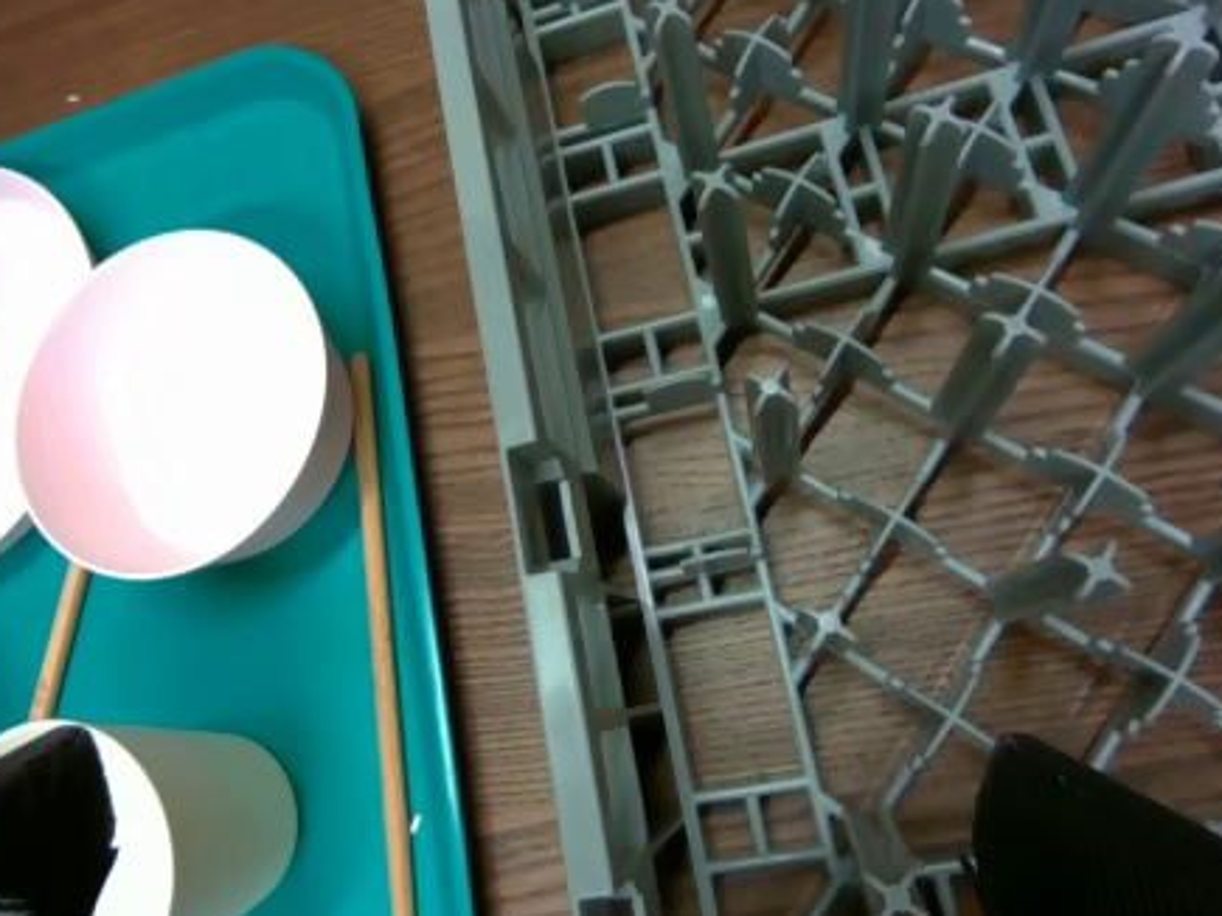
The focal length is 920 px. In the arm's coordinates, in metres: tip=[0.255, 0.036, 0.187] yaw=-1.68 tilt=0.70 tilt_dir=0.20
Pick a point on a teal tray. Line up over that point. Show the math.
Teal tray: at (228, 647)
Going straight down, the gripper lands at: (697, 703)
Error right in the image ≈ -0.166 m
Error up in the image ≈ 0.016 m
Image right, in the arm's axes = (cos(yaw), sin(yaw)) = (cos(-1.68), sin(-1.68)) = (-0.109, -0.994)
Image up, in the arm's axes = (-sin(yaw), cos(yaw)) = (0.994, -0.109)
Move = error right × image right + error up × image up = -0.166 × (-0.109, -0.994) + 0.016 × (0.994, -0.109) = (0.034, 0.163) m
Goal = tip + move = (0.255, 0.036) + (0.034, 0.163) = (0.289, 0.199) m
Distance to move = √(0.034² + 0.163²) = 0.167 m
Lined up before the move (within 0.02 m)? 0.167 ≥ 0.02, so no
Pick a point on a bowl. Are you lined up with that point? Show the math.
Bowl: at (186, 391)
Going straight down, the gripper lands at: (697, 703)
Error right in the image ≈ -0.186 m
Error up in the image ≈ 0.110 m
Image right, in the arm's axes = (cos(yaw), sin(yaw)) = (cos(-1.68), sin(-1.68)) = (-0.109, -0.994)
Image up, in the arm's axes = (-sin(yaw), cos(yaw)) = (0.994, -0.109)
Move = error right × image right + error up × image up = -0.186 × (-0.109, -0.994) + 0.110 × (0.994, -0.109) = (0.130, 0.173) m
Goal = tip + move = (0.255, 0.036) + (0.130, 0.173) = (0.385, 0.209) m
Distance to move = √(0.130² + 0.173²) = 0.216 m
Lined up (within 0.02 m)? 0.216 ≥ 0.02, so no
